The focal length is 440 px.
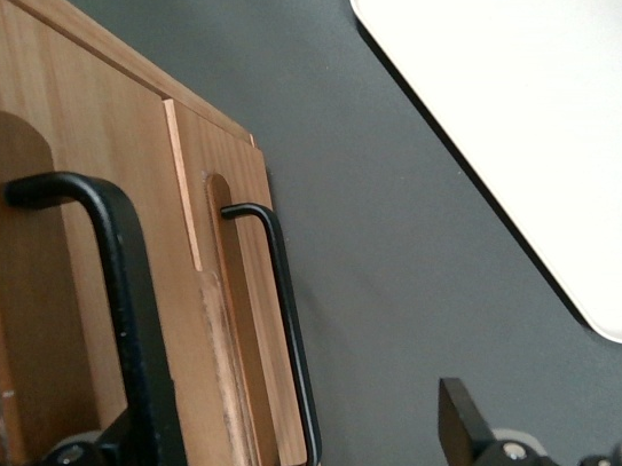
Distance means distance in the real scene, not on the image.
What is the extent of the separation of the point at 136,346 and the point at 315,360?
11.22 inches

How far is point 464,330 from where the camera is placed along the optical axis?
1.200 ft

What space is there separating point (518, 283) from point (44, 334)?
334 millimetres

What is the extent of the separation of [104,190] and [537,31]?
0.359 m

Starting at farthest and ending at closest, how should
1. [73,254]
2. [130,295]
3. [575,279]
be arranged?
[575,279] > [73,254] > [130,295]

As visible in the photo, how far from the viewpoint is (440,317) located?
37.0 centimetres

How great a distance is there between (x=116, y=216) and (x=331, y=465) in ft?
1.130

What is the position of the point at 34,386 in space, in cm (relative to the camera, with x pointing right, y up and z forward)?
(-7.9, -4.4, 12.9)

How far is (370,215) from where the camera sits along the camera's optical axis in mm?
381

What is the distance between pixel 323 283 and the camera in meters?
0.391

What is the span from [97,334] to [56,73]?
0.327ft

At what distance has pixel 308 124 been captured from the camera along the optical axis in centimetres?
39.1

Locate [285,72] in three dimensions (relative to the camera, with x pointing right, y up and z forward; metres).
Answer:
(-0.022, 0.143, 0.394)

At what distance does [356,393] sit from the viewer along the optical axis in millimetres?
386

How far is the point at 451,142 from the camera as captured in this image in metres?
0.365

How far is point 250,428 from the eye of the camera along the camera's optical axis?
9.98 inches

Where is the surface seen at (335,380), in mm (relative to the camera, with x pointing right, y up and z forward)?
(22, -131, 390)

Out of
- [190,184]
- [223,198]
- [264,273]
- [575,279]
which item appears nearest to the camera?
[190,184]

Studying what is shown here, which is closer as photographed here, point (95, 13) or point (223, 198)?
point (223, 198)

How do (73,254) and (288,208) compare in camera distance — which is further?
(288,208)

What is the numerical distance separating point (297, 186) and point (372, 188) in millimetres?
67

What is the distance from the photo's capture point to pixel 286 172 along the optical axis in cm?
39.6

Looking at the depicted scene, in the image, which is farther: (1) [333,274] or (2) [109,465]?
(1) [333,274]
